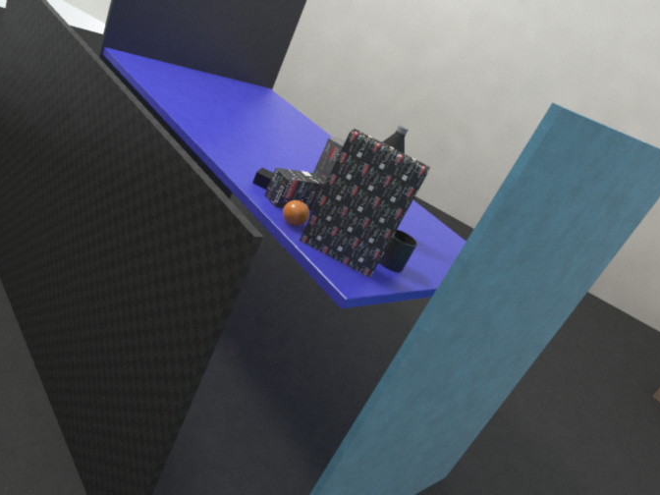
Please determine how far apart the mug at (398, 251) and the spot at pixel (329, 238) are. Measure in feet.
0.7 feet

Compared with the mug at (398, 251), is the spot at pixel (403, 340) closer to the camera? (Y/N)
N

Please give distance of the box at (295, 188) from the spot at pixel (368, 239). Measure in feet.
0.9 feet

